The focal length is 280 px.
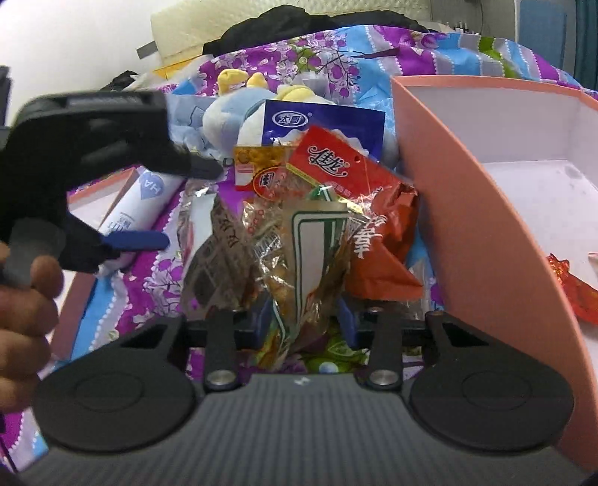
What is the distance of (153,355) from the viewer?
5.9cm

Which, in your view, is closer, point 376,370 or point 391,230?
point 376,370

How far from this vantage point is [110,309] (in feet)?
0.815

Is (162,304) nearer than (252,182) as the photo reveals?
Yes

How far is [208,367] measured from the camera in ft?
0.197

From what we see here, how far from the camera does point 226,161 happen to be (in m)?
0.396

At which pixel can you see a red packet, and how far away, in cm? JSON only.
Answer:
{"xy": [336, 164], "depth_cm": 24.3}

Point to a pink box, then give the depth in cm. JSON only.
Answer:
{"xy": [486, 231], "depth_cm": 11.0}

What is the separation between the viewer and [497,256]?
0.330ft

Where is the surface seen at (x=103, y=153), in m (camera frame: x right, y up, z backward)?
(-0.093, 0.036, -0.101)

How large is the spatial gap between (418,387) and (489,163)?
35.0 cm

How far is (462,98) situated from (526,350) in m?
0.274

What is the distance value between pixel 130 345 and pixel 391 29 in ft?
2.190

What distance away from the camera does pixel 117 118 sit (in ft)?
0.309

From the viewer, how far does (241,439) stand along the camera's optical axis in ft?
0.124

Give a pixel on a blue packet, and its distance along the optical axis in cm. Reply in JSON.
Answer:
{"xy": [325, 123], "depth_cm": 24.9}

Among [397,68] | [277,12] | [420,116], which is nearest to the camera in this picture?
[420,116]

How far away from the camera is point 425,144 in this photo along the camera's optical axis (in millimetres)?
185

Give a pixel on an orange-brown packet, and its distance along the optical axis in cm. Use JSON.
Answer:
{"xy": [381, 246], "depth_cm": 15.3}

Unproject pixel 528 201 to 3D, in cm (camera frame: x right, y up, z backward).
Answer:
(25.7, 3.4, -24.0)

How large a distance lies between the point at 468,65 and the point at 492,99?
12.06 inches

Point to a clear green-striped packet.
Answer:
(318, 254)
